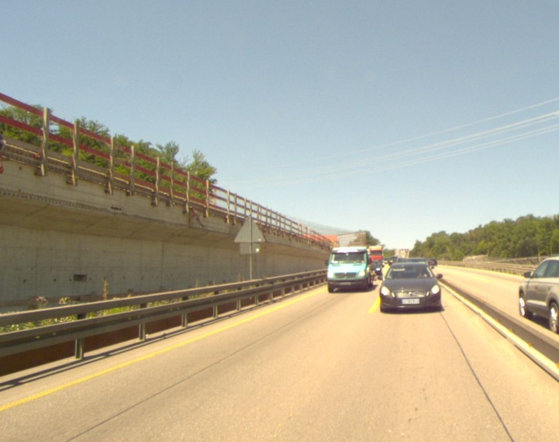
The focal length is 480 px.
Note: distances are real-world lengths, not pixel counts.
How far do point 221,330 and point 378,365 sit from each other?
20.9ft

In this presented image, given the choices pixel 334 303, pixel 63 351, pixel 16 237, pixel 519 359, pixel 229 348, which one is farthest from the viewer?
pixel 334 303

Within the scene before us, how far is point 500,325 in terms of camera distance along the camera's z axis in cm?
911

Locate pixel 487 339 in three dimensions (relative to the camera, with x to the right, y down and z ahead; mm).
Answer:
(4256, 2400, 8998)

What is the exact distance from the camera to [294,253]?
46.1m

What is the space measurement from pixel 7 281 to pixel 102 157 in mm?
4187

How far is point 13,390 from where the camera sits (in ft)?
26.2

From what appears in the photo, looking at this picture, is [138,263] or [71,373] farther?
[138,263]

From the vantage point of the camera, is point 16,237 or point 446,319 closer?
point 446,319

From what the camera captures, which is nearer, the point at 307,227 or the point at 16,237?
the point at 16,237

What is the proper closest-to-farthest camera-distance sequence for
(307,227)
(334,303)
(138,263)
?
(334,303) < (138,263) < (307,227)

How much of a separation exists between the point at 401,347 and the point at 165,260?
14.9 m

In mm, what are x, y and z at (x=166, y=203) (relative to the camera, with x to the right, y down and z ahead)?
(-3781, -564, 19968)

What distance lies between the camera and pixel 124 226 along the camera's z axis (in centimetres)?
1786

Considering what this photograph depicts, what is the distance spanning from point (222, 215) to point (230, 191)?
1.40 m

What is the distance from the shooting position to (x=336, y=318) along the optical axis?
549 inches

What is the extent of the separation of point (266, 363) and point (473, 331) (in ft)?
16.2

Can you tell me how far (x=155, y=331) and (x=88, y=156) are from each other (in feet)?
17.7

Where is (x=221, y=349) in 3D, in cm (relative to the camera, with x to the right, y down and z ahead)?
(-100, 258, 1011)

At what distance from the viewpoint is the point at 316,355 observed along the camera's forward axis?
8687 millimetres

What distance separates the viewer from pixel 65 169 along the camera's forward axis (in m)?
14.9

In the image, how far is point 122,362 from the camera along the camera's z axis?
9578 mm

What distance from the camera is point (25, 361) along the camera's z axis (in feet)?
26.0
